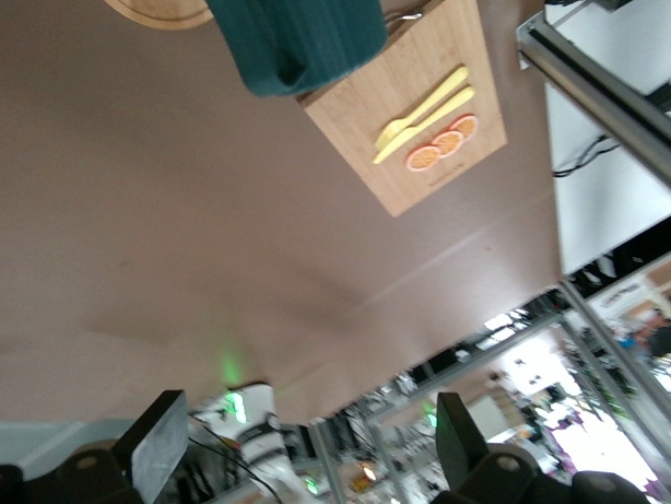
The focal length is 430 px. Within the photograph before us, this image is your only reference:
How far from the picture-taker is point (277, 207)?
2.208 ft

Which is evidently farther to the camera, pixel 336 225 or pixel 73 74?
pixel 336 225

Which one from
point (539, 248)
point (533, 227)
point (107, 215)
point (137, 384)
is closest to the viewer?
point (107, 215)

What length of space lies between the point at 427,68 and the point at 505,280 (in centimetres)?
97.8

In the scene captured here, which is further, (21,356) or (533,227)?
(533,227)

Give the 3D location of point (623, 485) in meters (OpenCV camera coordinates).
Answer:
(0.064, 0.052, 0.093)

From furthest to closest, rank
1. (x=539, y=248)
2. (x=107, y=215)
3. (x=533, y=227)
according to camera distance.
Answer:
(x=539, y=248), (x=533, y=227), (x=107, y=215)

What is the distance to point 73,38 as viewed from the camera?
389 mm

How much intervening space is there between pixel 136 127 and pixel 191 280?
0.322 m

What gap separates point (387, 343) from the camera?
139.7 cm

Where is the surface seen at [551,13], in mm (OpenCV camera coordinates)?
(296, -326, 576)

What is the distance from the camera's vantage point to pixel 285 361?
118.1 centimetres

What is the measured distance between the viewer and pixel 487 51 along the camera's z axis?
58.3cm

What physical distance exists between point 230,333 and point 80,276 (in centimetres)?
37.5

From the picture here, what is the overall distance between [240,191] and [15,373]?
0.549m

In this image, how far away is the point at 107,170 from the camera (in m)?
0.506

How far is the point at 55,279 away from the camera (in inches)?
24.07

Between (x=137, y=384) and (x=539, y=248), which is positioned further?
(x=539, y=248)

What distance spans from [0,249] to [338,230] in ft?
1.638

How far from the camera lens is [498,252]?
1.153m

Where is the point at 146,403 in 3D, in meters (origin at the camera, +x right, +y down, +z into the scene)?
(-0.475, 0.383, 1.060)

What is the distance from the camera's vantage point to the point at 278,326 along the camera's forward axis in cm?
99.9

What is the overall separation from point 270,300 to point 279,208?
10.87 inches
